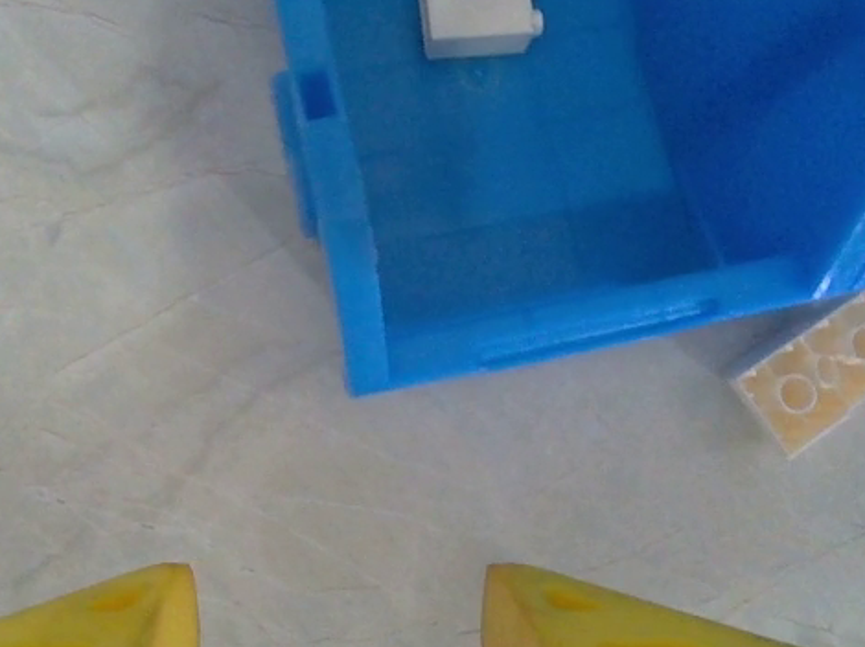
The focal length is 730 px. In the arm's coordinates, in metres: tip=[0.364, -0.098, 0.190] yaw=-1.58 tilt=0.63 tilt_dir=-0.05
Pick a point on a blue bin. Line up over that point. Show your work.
Blue bin: pixel (363, 302)
Going straight down, the gripper lands at: (325, 511)
Gap right in the picture ≈ 0.008 m
Gap up in the picture ≈ 0.056 m
Picture right, in the arm's axes = (cos(yaw), sin(yaw)) = (cos(-1.58), sin(-1.58)) = (-0.009, -1.000)
Picture up, in the arm's axes = (-sin(yaw), cos(yaw)) = (1.000, -0.009)
Move = gap right * picture right + gap up * picture up = 0.008 * (-0.009, -1.000) + 0.056 * (1.000, -0.009) = (0.056, -0.009) m
New position = tip + move = (0.364, -0.098) + (0.056, -0.009) = (0.420, -0.107) m
Distance to move = sqrt(0.056^2 + (-0.009)^2) = 0.057 m
Lined up already (within 0.02 m)? 0.057 >= 0.02, so no
